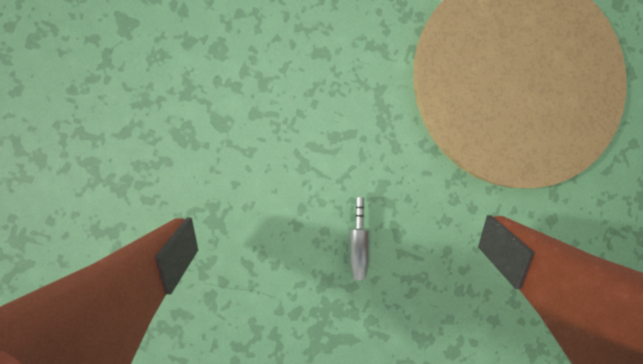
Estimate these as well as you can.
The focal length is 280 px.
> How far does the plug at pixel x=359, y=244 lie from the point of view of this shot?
11.4 centimeters
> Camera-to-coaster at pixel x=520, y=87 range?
12.8 centimeters
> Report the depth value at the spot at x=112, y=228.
11.5 centimeters
